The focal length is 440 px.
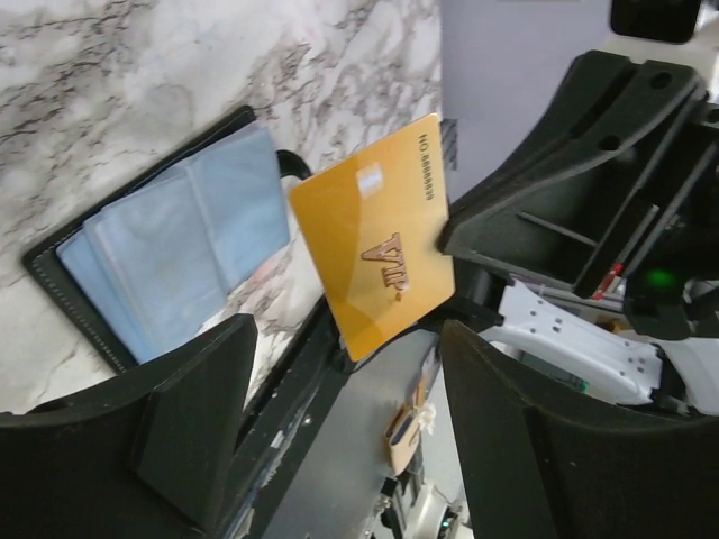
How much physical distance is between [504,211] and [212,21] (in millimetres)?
194

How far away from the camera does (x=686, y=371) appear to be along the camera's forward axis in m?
0.38

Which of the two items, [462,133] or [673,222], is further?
[462,133]

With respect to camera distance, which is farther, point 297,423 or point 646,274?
point 297,423

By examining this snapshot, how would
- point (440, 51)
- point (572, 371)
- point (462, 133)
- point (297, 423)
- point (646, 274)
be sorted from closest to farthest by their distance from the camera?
point (646, 274), point (297, 423), point (572, 371), point (440, 51), point (462, 133)

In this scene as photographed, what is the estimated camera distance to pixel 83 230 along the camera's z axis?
0.20 m

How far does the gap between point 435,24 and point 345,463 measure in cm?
58.3

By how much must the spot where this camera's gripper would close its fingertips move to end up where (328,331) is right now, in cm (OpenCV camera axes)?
(-3.0, 4.1, 31.7)

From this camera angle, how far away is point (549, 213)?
0.19m

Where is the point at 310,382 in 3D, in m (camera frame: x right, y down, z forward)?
(-0.054, 0.111, 0.454)

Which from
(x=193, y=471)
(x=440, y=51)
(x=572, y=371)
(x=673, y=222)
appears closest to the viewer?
(x=193, y=471)

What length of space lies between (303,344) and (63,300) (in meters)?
0.25

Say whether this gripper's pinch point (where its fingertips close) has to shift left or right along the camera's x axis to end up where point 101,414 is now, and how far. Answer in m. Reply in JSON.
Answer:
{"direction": "left", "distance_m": 0.033}

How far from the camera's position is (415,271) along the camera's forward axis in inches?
6.61

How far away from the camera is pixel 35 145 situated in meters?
0.18

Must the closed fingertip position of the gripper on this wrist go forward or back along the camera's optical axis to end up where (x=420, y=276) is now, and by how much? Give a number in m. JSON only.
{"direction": "forward", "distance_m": 0.021}

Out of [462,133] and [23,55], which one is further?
[462,133]

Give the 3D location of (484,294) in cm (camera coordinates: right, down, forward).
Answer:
(12.7, 2.1, 45.6)

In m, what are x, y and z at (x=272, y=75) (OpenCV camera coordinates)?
(-0.061, -0.134, 0.295)

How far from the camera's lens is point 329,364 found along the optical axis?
48.3 cm

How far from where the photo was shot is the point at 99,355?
0.23 metres

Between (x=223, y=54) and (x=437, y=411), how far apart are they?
1001 millimetres

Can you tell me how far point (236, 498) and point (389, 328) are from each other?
0.29 metres

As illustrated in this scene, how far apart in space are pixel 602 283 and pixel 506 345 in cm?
29.0

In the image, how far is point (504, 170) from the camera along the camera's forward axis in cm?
17.6

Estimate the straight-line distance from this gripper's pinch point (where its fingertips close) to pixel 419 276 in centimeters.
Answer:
4.0

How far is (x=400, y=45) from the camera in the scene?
1.527 ft
